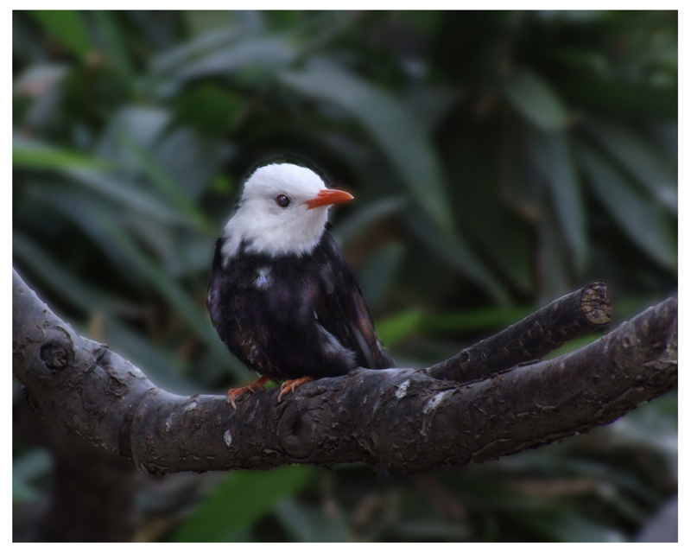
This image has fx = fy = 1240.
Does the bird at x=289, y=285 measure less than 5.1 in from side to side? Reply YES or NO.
YES

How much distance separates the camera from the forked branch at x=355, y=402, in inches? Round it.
25

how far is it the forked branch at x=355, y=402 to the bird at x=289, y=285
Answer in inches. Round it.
5

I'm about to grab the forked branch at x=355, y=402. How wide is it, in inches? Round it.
2

